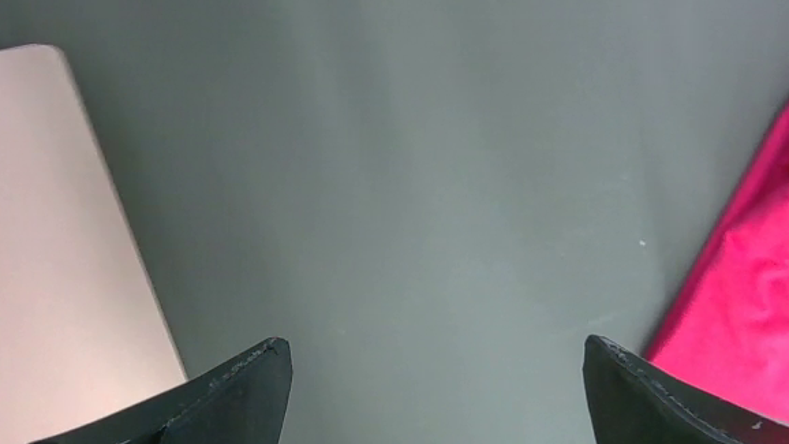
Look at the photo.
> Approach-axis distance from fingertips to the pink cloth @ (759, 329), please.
12.3 cm
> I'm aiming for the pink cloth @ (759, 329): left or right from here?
right
